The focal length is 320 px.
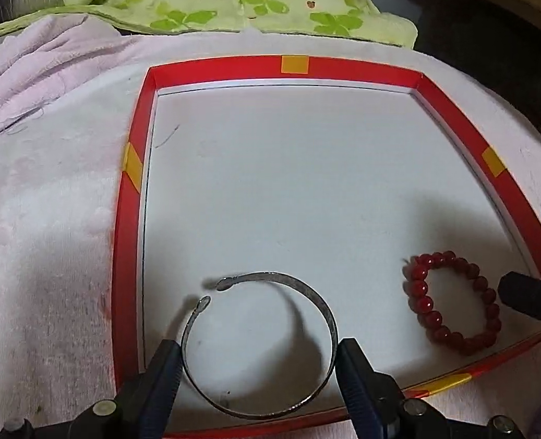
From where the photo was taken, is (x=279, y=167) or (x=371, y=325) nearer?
(x=371, y=325)

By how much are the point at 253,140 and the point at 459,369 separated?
0.635ft

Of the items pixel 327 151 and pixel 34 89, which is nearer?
pixel 327 151

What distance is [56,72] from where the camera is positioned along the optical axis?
0.30m

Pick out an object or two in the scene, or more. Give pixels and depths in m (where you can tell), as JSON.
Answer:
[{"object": "red-rimmed tray", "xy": [130, 240], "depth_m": 0.151}, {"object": "silver bangle", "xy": [259, 343]}]

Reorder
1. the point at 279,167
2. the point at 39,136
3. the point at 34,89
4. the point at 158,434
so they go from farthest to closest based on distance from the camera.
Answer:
the point at 34,89, the point at 39,136, the point at 279,167, the point at 158,434

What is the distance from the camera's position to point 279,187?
19.5cm

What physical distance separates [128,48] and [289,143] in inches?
12.65

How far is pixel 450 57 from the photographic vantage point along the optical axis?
2.808 feet

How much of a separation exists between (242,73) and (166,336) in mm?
238

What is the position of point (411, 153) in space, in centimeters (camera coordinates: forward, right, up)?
(24.1, 11.5, 5.7)

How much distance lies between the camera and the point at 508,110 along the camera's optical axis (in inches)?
16.63

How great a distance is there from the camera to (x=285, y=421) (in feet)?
0.36

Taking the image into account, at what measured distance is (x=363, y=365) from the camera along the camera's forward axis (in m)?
0.09

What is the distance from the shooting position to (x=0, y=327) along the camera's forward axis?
0.404ft

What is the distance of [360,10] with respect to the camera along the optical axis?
58.2 centimetres

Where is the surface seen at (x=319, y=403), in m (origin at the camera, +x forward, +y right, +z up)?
(0.119, 0.022, -0.077)

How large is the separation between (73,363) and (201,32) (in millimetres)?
484
